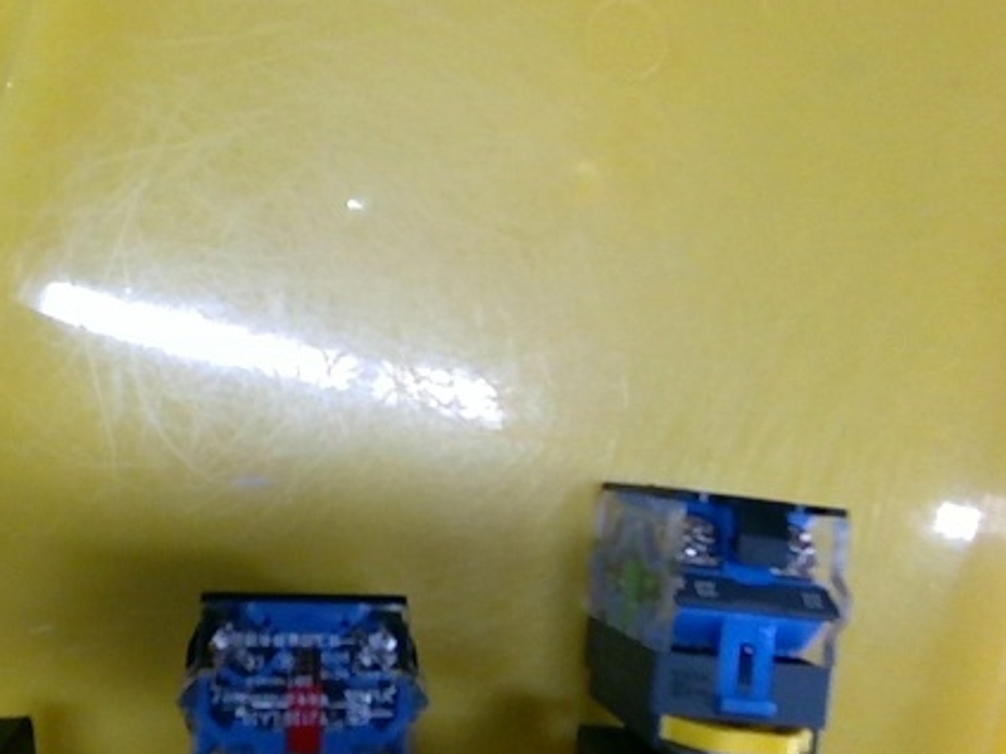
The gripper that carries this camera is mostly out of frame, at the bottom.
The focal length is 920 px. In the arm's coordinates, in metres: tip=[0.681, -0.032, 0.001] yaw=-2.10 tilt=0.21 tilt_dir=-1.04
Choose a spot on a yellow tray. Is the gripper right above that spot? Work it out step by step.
Yellow tray: pixel (250, 212)
Spot straight below the gripper: (314, 748)
Offset right in the image ≈ -0.011 m
Offset up in the image ≈ 0.097 m
Image right, in the arm's axes = (cos(yaw), sin(yaw)) = (cos(-2.10), sin(-2.10)) = (-0.505, -0.863)
Image up, in the arm's axes = (-sin(yaw), cos(yaw)) = (0.863, -0.505)
Move = offset right × image right + offset up × image up = -0.011 × (-0.505, -0.863) + 0.097 × (0.863, -0.505) = (0.089, -0.039) m
Goal = tip + move = (0.681, -0.032) + (0.089, -0.039) = (0.770, -0.071) m
Distance to move = √(0.089² + (-0.039)²) = 0.097 m
Lined up (within 0.02 m)? 0.097 ≥ 0.02, so no
